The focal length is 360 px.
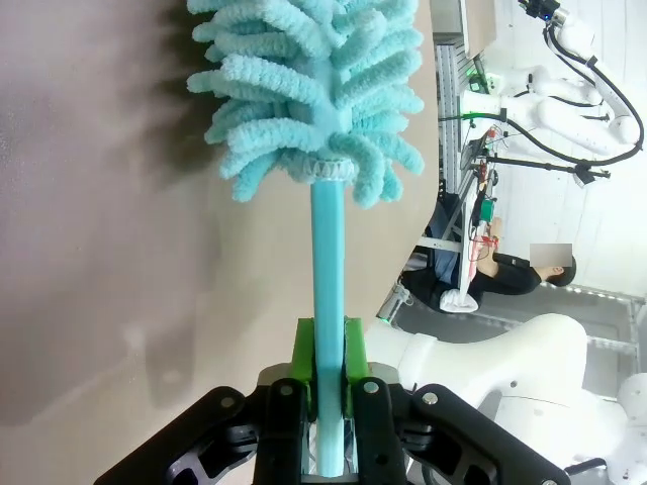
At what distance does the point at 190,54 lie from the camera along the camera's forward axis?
0.388ft

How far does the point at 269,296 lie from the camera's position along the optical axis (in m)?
0.192

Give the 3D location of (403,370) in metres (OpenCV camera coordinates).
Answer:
(0.088, 0.132, 0.416)

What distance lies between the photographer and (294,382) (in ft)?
0.349

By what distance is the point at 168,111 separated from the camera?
0.117m

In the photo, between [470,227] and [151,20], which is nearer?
[151,20]

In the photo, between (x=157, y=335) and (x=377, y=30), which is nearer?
(x=377, y=30)

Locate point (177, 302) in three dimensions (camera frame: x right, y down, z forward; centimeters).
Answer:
(-6.2, 1.7, 13.8)

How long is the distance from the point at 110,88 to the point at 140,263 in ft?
0.204

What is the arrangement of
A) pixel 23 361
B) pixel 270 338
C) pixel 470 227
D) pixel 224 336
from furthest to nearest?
pixel 470 227 → pixel 270 338 → pixel 224 336 → pixel 23 361

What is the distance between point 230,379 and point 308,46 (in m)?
0.153

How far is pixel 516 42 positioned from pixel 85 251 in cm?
252.2

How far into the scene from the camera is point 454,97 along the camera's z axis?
107.9cm

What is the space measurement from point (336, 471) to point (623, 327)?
3.687m

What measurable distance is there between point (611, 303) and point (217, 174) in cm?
375.7

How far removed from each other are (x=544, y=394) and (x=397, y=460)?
37.4 centimetres

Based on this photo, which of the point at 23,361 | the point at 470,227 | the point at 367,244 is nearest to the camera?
the point at 23,361

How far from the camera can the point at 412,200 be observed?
377 millimetres

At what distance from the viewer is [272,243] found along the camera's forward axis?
0.186 metres

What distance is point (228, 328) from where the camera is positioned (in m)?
0.168

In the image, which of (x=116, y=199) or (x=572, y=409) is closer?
(x=116, y=199)

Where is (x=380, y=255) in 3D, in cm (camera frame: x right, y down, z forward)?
(4.4, -0.4, 31.9)

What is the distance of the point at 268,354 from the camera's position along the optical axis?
19.9 cm
